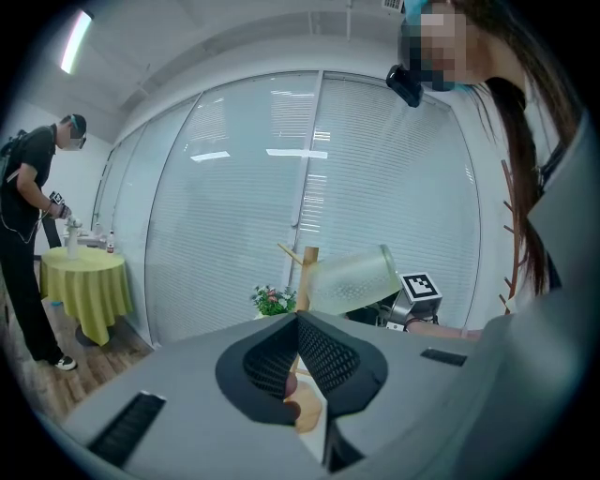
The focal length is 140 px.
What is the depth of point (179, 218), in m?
0.703
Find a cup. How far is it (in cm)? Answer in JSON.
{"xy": [352, 278], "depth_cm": 13.7}
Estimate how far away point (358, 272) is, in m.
0.135
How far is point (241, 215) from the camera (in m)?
0.653
